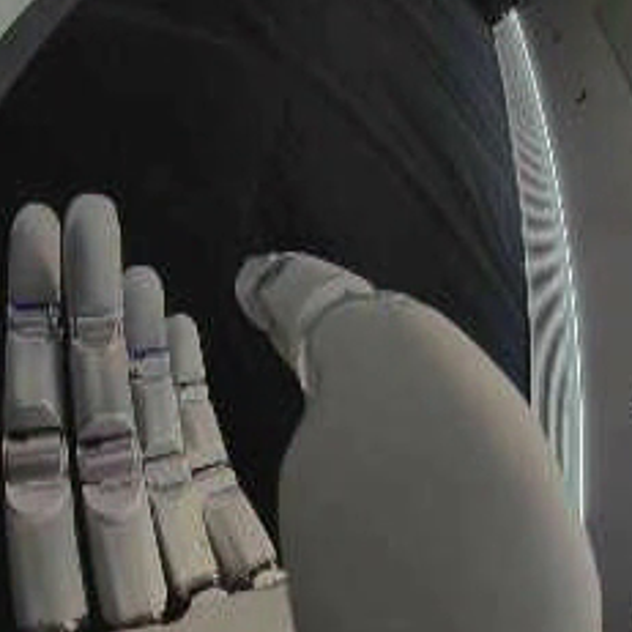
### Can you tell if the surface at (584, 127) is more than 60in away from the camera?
Yes.

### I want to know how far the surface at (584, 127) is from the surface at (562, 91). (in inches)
14.1in.

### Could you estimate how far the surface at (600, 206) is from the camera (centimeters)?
183.1cm.

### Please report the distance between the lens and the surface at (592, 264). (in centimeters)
178.5cm.

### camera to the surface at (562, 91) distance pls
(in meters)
2.242m.

